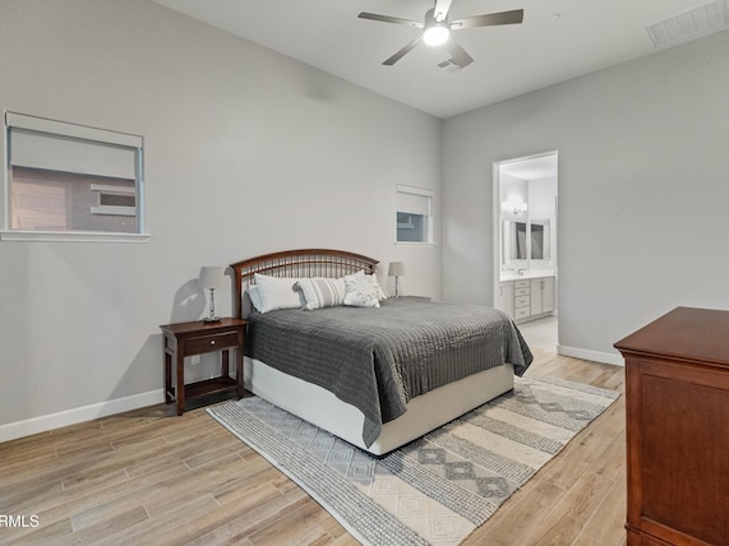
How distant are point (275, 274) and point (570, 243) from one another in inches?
138

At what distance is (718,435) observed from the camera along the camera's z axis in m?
1.22

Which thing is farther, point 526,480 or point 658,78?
point 658,78

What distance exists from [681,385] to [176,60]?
13.0 ft

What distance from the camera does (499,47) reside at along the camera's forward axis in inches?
148

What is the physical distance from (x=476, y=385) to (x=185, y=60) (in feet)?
12.1

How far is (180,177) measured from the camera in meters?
3.20

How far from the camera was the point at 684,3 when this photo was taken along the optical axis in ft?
10.4

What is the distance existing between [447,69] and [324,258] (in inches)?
96.6

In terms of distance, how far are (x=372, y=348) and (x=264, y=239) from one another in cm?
206

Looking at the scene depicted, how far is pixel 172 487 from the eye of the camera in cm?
197

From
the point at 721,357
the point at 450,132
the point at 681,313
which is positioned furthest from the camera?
the point at 450,132

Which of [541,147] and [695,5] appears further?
[541,147]

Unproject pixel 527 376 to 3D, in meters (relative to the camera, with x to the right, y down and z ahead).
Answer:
(1.65, 1.05, 3.80)

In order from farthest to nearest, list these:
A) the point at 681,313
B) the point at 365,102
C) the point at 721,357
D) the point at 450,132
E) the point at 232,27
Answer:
the point at 450,132
the point at 365,102
the point at 232,27
the point at 681,313
the point at 721,357

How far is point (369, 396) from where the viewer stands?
215 centimetres

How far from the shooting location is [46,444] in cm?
241

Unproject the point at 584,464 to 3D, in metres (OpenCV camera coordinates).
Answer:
(1.29, 1.13, 2.22)

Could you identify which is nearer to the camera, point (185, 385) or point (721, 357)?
point (721, 357)

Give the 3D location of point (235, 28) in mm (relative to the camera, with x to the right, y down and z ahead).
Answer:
(-1202, -2270, 3428)

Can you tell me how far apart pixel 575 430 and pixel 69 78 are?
4.43 metres

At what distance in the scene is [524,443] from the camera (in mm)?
2453

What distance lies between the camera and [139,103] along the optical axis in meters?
2.98
